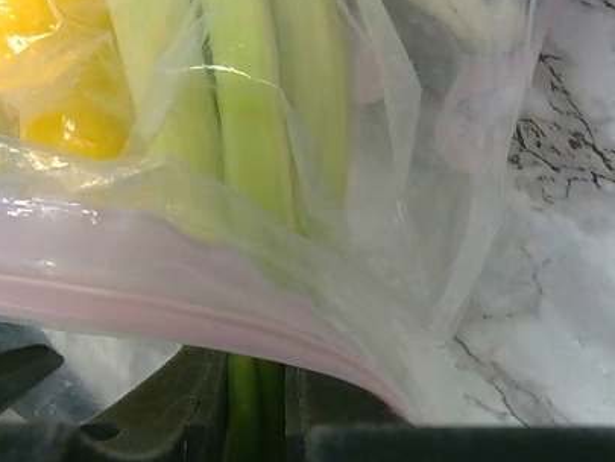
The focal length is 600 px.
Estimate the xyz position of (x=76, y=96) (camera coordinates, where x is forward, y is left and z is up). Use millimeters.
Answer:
(143, 56, 33)

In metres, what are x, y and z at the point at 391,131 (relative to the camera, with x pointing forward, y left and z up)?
(0.165, -0.023, 0.027)

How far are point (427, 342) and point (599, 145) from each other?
0.084 meters

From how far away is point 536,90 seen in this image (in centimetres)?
16.7

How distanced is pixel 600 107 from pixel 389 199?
0.061m

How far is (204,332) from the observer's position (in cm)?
10.0

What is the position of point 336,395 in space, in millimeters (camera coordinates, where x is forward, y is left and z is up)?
(87, -4, -24)

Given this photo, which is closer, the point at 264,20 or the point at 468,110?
the point at 264,20

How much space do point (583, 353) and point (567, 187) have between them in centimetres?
5.3

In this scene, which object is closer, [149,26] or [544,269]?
[149,26]

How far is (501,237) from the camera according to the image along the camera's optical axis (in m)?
0.186

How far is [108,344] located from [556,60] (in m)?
0.244

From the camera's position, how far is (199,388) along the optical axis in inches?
3.56

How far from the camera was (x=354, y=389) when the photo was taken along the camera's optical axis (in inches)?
3.54

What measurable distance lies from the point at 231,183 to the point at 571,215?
0.344 ft

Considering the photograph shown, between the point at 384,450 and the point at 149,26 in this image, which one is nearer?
the point at 384,450

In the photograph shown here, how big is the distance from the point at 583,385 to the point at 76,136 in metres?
0.167

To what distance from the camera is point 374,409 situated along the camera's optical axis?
0.081m

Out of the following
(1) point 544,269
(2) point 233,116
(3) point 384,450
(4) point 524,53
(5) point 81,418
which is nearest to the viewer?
(3) point 384,450

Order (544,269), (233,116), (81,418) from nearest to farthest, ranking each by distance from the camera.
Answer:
(233,116) → (544,269) → (81,418)

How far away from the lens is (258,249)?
119 mm

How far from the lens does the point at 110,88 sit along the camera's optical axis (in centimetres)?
14.4

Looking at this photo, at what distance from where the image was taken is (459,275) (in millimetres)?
188
